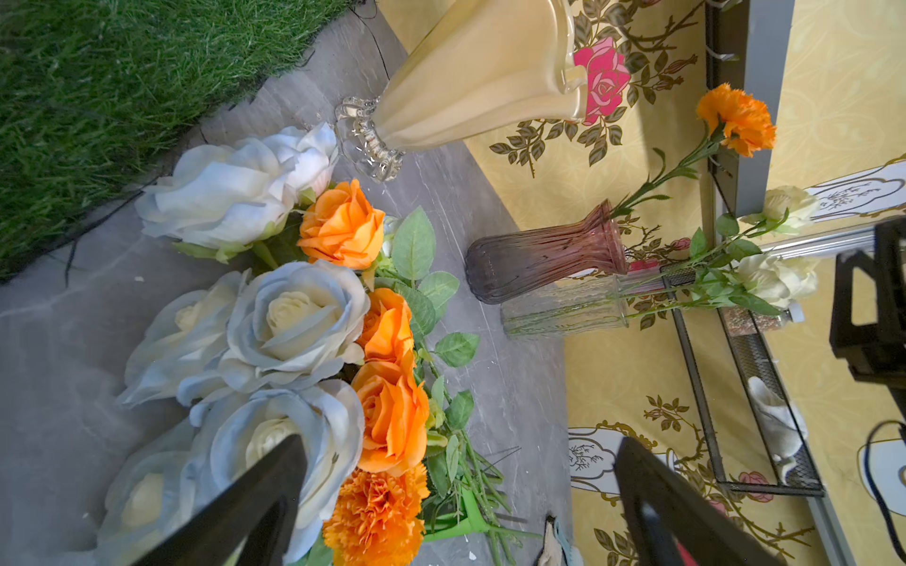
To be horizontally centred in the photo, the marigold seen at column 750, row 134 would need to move left.
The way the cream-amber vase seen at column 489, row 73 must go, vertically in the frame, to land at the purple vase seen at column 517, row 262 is down.
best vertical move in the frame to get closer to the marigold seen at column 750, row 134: up
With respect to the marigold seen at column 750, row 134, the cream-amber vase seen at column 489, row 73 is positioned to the left in the frame.
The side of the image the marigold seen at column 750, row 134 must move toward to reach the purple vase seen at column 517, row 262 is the left.
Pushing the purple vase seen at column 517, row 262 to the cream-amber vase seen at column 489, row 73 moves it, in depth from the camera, closer
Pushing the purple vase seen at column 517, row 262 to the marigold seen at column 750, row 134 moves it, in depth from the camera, closer
